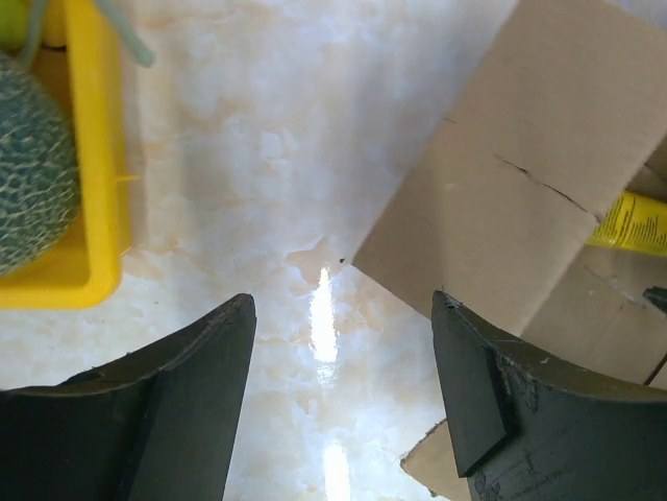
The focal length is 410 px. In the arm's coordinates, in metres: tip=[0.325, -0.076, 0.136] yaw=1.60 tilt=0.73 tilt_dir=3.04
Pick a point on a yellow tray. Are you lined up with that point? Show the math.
Yellow tray: at (77, 273)
Going straight down, the gripper lands at: (322, 253)
Offset right in the picture ≈ -0.132 m
Offset up in the picture ≈ -0.002 m
Picture right, in the arm's axes = (cos(yaw), sin(yaw)) = (cos(1.60), sin(1.60)) = (-0.029, 1.000)
Picture up, in the arm's axes = (-sin(yaw), cos(yaw)) = (-1.000, -0.029)
Move = offset right · picture right + offset up · picture up = -0.132 · (-0.029, 1.000) + (-0.002) · (-1.000, -0.029) = (0.006, -0.132) m
Target = tip + move = (0.325, -0.076) + (0.006, -0.132) = (0.331, -0.208) m
Length of the move = √(0.006² + (-0.132)²) = 0.132 m
Lined up (within 0.02 m)? 0.132 ≥ 0.02, so no
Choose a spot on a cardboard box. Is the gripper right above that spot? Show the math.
Cardboard box: at (557, 124)
Going straight down, the gripper lands at: (322, 253)
Offset right in the picture ≈ 0.092 m
Offset up in the picture ≈ 0.066 m
Picture right, in the arm's axes = (cos(yaw), sin(yaw)) = (cos(1.60), sin(1.60)) = (-0.029, 1.000)
Picture up, in the arm's axes = (-sin(yaw), cos(yaw)) = (-1.000, -0.029)
Move = offset right · picture right + offset up · picture up = 0.092 · (-0.029, 1.000) + 0.066 · (-1.000, -0.029) = (-0.069, 0.090) m
Target = tip + move = (0.325, -0.076) + (-0.069, 0.090) = (0.256, 0.014) m
Length of the move = √((-0.069)² + 0.090²) = 0.113 m
Lined up (within 0.02 m)? 0.113 ≥ 0.02, so no
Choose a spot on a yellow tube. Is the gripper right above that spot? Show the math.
Yellow tube: at (636, 223)
Going straight down, the gripper lands at: (322, 253)
Offset right in the picture ≈ 0.200 m
Offset up in the picture ≈ 0.018 m
Picture right, in the arm's axes = (cos(yaw), sin(yaw)) = (cos(1.60), sin(1.60)) = (-0.029, 1.000)
Picture up, in the arm's axes = (-sin(yaw), cos(yaw)) = (-1.000, -0.029)
Move = offset right · picture right + offset up · picture up = 0.200 · (-0.029, 1.000) + 0.018 · (-1.000, -0.029) = (-0.024, 0.199) m
Target = tip + move = (0.325, -0.076) + (-0.024, 0.199) = (0.301, 0.123) m
Length of the move = √((-0.024)² + 0.199²) = 0.200 m
Lined up (within 0.02 m)? 0.200 ≥ 0.02, so no
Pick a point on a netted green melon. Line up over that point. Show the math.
Netted green melon: at (40, 197)
Going straight down, the gripper lands at: (322, 253)
Offset right in the picture ≈ -0.123 m
Offset up in the picture ≈ 0.039 m
Picture right, in the arm's axes = (cos(yaw), sin(yaw)) = (cos(1.60), sin(1.60)) = (-0.029, 1.000)
Picture up, in the arm's axes = (-sin(yaw), cos(yaw)) = (-1.000, -0.029)
Move = offset right · picture right + offset up · picture up = -0.123 · (-0.029, 1.000) + 0.039 · (-1.000, -0.029) = (-0.035, -0.124) m
Target = tip + move = (0.325, -0.076) + (-0.035, -0.124) = (0.290, -0.200) m
Length of the move = √((-0.035)² + (-0.124)²) = 0.129 m
Lined up before moving (within 0.02 m)? 0.129 ≥ 0.02, so no
